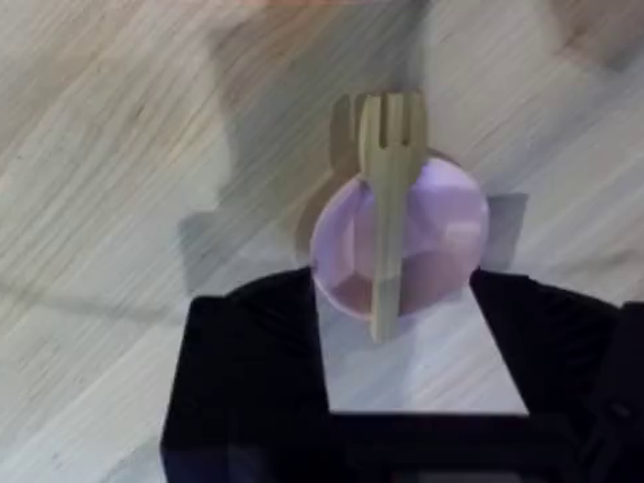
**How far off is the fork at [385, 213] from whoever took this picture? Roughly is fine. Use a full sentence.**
From the viewpoint of this photo, the fork at [385, 213] is 200 millimetres away.

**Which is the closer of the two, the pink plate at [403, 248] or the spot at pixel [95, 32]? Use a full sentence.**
Measured from the camera, the closer of the pink plate at [403, 248] and the spot at pixel [95, 32] is the spot at pixel [95, 32].

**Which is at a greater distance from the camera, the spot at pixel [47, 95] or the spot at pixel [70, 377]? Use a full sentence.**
Of the pair the spot at pixel [47, 95] and the spot at pixel [70, 377], the one farther out is the spot at pixel [70, 377].

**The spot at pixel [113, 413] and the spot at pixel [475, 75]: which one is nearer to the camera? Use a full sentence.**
Comparing the spot at pixel [113, 413] with the spot at pixel [475, 75], the nearer to the camera is the spot at pixel [475, 75].

